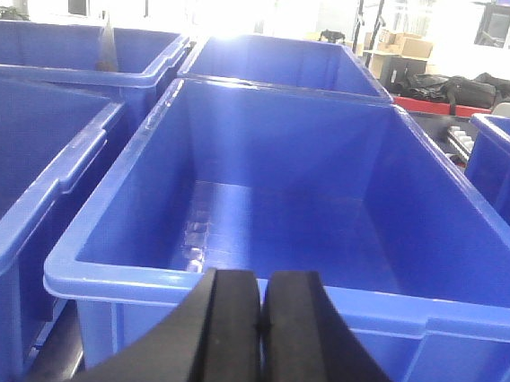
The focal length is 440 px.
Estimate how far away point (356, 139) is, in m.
0.71
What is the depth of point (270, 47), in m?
1.05
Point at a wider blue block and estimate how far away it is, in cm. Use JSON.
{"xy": [253, 58], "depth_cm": 106.2}
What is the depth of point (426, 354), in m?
0.30
